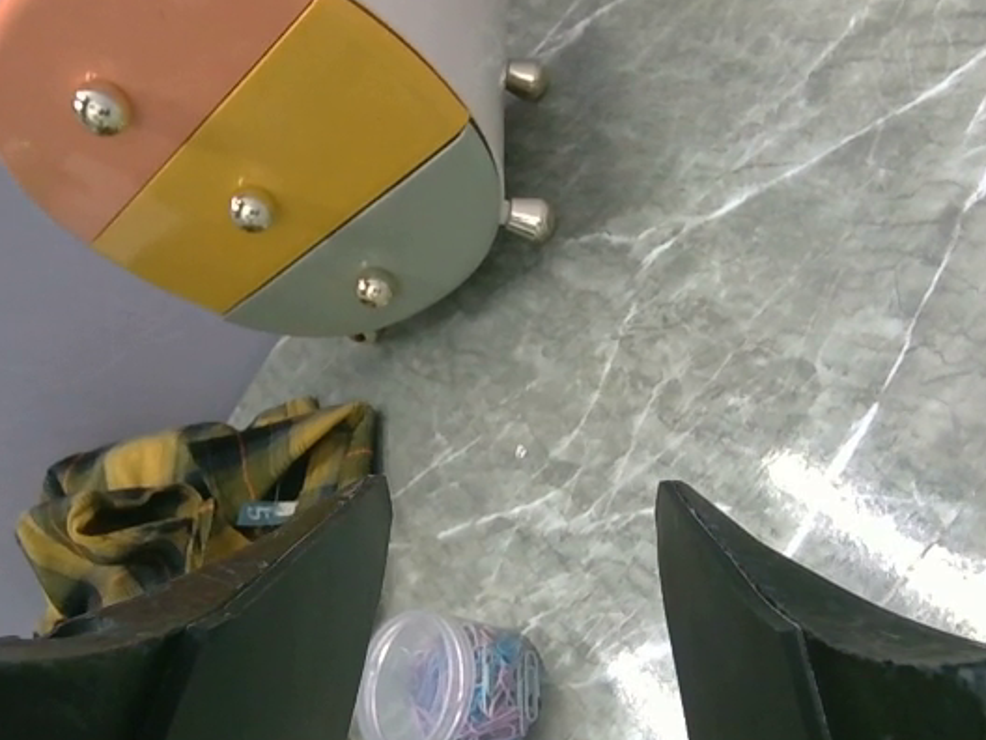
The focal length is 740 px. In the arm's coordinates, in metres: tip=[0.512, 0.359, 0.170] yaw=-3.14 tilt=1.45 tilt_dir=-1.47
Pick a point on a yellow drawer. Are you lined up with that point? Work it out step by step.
Yellow drawer: at (340, 111)
Going straight down, the gripper lands at: (815, 636)
Error right in the image ≈ -0.112 m
Error up in the image ≈ 0.215 m
Image right, in the arm's axes = (cos(yaw), sin(yaw)) = (cos(-3.14), sin(-3.14)) = (-1.000, -0.002)
Image up, in the arm's axes = (-sin(yaw), cos(yaw)) = (0.002, -1.000)
Move = error right × image right + error up × image up = -0.112 × (-1.000, -0.002) + 0.215 × (0.002, -1.000) = (0.112, -0.215) m
Target = tip + move = (0.512, 0.359) + (0.112, -0.215) = (0.624, 0.144) m
Distance to move = √(0.112² + (-0.215)²) = 0.242 m
Lined up (within 0.02 m)? 0.242 ≥ 0.02, so no
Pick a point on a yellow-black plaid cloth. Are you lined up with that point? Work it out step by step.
Yellow-black plaid cloth: at (133, 512)
Going straight down, the gripper lands at: (815, 636)
Error right in the image ≈ -0.361 m
Error up in the image ≈ 0.108 m
Image right, in the arm's axes = (cos(yaw), sin(yaw)) = (cos(-3.14), sin(-3.14)) = (-1.000, -0.002)
Image up, in the arm's axes = (-sin(yaw), cos(yaw)) = (0.002, -1.000)
Move = error right × image right + error up × image up = -0.361 × (-1.000, -0.002) + 0.108 × (0.002, -1.000) = (0.361, -0.107) m
Target = tip + move = (0.512, 0.359) + (0.361, -0.107) = (0.873, 0.252) m
Distance to move = √(0.361² + (-0.107)²) = 0.377 m
Lined up (within 0.02 m)? 0.377 ≥ 0.02, so no
